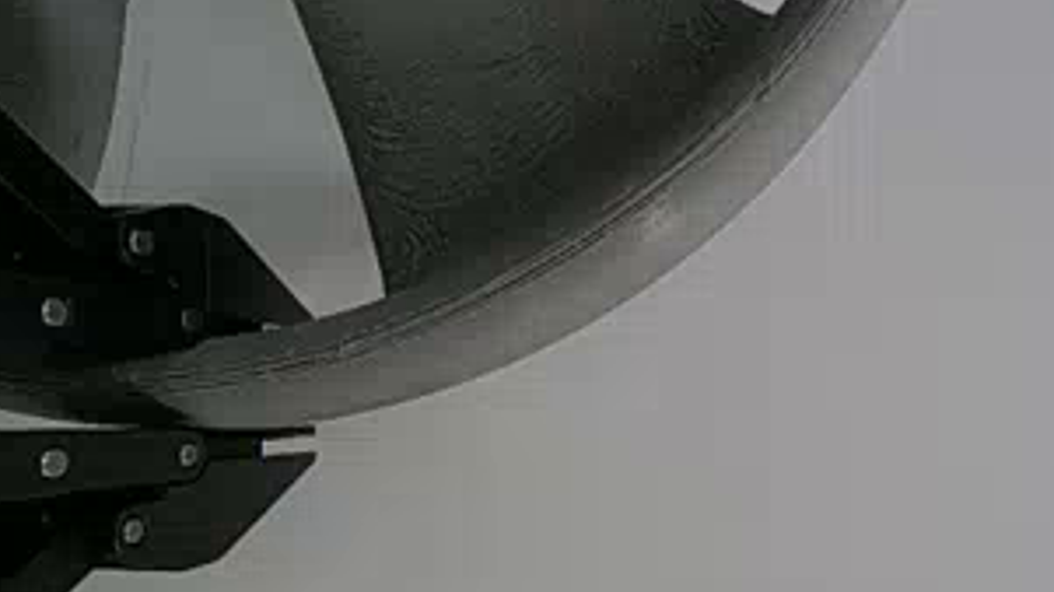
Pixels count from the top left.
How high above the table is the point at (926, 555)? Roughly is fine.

0 inches

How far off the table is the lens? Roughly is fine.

15 inches

